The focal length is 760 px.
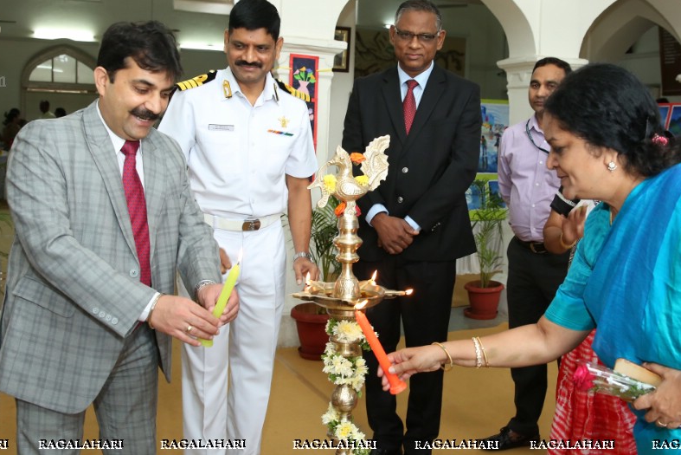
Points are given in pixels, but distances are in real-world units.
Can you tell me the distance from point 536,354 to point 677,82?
925cm

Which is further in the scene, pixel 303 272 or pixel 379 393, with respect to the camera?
pixel 379 393

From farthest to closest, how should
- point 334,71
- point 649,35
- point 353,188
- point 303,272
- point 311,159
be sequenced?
point 649,35
point 334,71
point 311,159
point 303,272
point 353,188

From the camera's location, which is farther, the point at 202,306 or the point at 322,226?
the point at 322,226

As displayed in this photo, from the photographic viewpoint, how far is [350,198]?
1906 mm

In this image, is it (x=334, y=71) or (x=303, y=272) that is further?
(x=334, y=71)

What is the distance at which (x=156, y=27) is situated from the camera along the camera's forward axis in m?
2.24

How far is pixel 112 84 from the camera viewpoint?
2.22m

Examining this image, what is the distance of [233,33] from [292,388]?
2.49m

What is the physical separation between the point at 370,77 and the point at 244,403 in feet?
5.24

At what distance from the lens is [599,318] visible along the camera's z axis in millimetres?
1847

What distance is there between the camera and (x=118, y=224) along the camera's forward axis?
221 centimetres

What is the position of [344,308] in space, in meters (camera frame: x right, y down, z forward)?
(0.01, 0.19, 1.84)

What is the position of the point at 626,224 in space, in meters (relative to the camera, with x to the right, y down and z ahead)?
(0.67, -0.01, 1.75)

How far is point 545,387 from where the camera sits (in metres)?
3.80

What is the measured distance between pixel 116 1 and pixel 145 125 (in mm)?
15104

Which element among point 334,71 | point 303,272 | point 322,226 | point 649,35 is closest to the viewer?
point 303,272

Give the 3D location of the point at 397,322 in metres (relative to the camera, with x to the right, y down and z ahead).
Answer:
(0.27, 0.44, 3.56)

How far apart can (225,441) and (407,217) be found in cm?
122

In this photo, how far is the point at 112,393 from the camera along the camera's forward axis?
2.36 m

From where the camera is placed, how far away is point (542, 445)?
3.90m

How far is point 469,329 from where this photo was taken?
6399 mm

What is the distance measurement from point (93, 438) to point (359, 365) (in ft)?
8.05
